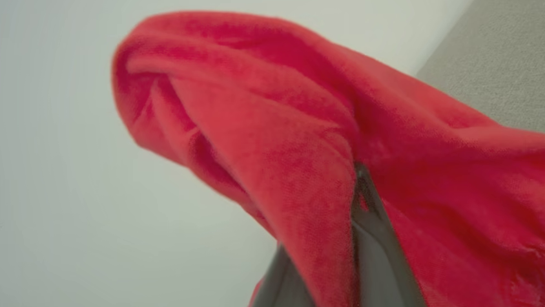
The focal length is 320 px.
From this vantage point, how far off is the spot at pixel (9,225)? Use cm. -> 37.6 centimeters
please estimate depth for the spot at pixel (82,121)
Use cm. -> 37.7 centimeters
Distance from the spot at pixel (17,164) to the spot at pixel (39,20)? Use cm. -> 14.8 centimeters
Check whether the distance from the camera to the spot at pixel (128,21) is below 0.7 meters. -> yes
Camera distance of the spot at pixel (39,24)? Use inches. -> 13.5 inches
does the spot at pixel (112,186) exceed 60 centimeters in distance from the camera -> no
